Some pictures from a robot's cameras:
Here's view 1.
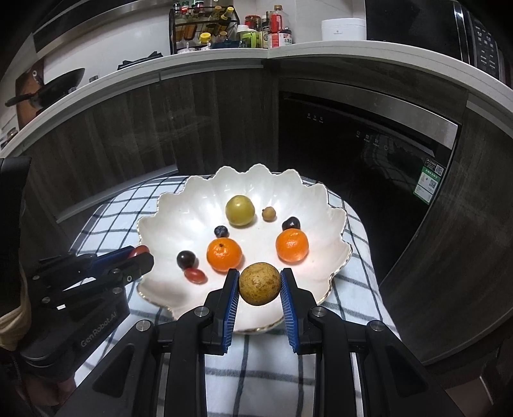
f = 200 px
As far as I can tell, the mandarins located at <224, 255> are 24 cm from the camera.
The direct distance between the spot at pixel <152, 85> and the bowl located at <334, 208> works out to 63 cm.
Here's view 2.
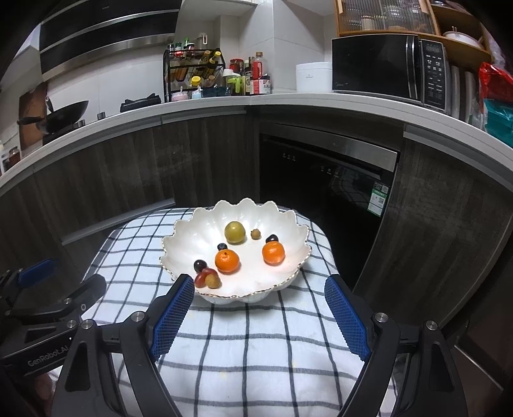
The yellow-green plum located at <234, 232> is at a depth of 43 cm.
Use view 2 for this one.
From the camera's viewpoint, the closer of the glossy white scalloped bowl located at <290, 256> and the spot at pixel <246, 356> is the spot at pixel <246, 356>.
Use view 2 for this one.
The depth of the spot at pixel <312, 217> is 71 cm.
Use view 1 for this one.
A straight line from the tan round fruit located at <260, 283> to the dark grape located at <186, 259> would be 18 cm long.
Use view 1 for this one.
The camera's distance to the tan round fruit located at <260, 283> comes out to 11 cm.
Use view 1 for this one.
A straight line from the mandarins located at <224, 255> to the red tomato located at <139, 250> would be 11 cm long.
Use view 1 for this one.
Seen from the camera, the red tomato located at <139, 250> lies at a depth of 16 cm.
